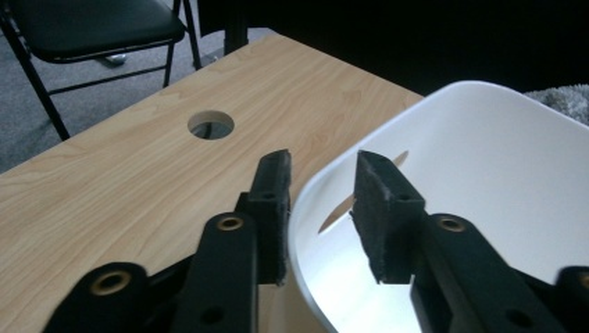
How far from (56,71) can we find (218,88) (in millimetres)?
1282

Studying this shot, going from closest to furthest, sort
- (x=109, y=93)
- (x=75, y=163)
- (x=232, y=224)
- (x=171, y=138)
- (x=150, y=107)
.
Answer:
(x=232, y=224) < (x=75, y=163) < (x=171, y=138) < (x=150, y=107) < (x=109, y=93)

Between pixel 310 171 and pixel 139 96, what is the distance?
112.8cm

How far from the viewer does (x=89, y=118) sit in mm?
1085

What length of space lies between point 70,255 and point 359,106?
34.1 cm

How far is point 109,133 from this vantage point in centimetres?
29.8

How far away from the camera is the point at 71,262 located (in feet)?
0.696

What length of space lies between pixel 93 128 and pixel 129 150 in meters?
0.051

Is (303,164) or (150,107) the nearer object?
(303,164)

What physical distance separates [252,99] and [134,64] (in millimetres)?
1256

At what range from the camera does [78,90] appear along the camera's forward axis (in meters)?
1.161

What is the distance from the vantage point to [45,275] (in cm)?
20.4

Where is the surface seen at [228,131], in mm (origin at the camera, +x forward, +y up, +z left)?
(336, 39, 72)

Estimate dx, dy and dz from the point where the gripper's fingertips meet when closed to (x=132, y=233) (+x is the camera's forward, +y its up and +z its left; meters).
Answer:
(0.121, -0.046, 0.136)

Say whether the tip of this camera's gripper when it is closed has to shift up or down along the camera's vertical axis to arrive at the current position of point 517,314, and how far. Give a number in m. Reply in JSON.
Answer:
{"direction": "down", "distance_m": 0.017}

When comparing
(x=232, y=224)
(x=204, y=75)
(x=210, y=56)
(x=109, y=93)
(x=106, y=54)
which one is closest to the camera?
(x=232, y=224)

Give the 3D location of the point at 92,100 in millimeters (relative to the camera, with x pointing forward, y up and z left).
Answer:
(1147, 254, 771)

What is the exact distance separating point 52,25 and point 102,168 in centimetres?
68.6

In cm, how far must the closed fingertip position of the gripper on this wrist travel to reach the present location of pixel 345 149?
23.3

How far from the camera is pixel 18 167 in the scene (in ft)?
0.843

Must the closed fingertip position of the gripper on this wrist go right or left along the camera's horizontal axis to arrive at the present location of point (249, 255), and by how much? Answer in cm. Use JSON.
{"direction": "left", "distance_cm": 2.0}

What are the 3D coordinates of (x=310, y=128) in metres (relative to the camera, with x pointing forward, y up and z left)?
(0.352, 0.045, -0.020)

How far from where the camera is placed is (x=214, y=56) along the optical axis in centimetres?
143.1

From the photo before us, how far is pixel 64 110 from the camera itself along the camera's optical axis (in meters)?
1.093

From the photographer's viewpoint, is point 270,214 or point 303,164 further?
point 303,164

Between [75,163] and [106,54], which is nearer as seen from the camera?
[75,163]

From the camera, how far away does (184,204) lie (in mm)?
258
